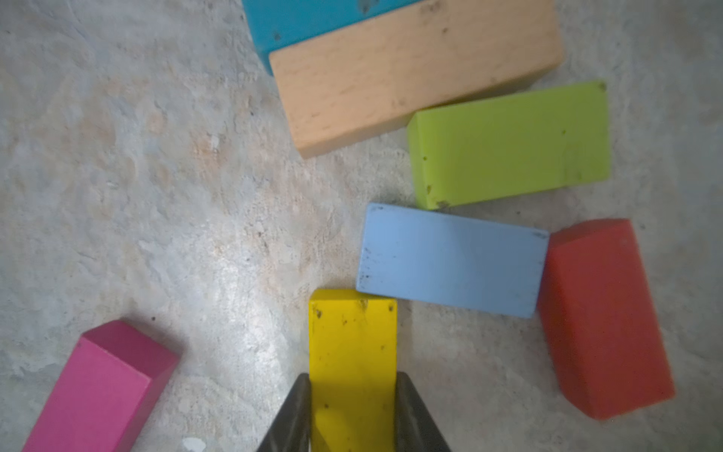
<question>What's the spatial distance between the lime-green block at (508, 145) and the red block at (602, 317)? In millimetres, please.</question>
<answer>62 mm</answer>
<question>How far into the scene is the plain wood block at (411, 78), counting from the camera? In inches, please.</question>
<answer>3.2 in</answer>
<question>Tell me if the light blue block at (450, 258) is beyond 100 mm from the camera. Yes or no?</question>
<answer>no</answer>
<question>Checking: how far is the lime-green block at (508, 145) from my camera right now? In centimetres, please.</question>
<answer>8.2 cm</answer>
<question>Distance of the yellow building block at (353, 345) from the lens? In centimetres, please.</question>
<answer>8.3 cm</answer>
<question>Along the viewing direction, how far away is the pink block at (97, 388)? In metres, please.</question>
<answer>0.088 m</answer>
